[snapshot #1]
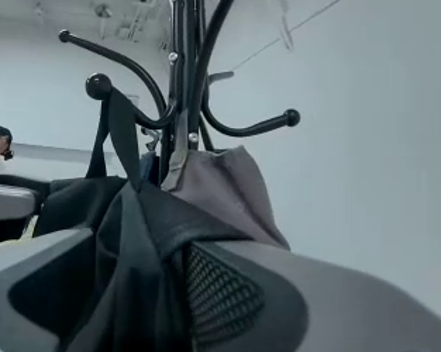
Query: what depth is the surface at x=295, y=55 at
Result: 122 cm
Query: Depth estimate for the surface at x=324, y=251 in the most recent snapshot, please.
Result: 116 cm
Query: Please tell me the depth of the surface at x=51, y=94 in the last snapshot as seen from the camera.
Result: 184 cm
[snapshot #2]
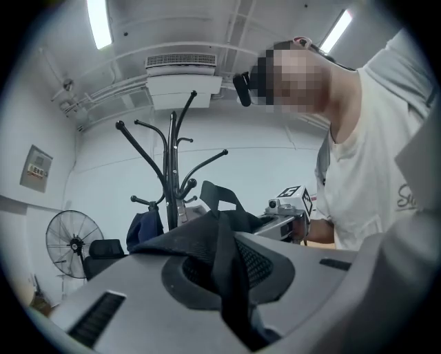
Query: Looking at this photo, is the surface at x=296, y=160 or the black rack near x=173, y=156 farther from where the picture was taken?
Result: the surface at x=296, y=160
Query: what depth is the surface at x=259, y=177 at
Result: 153 cm
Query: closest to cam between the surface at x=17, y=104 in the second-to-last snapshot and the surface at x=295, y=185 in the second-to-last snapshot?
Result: the surface at x=295, y=185 in the second-to-last snapshot
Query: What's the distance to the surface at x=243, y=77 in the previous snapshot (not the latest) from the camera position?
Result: 161 cm
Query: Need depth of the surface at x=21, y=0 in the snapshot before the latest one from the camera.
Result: 119 cm
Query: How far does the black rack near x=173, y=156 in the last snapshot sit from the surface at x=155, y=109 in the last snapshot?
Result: 173 cm
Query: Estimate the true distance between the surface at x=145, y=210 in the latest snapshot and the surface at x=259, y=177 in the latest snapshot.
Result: 163 cm
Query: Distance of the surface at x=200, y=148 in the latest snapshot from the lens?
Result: 145 cm
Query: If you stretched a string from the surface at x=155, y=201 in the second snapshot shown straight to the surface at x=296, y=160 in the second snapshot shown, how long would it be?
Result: 241 cm
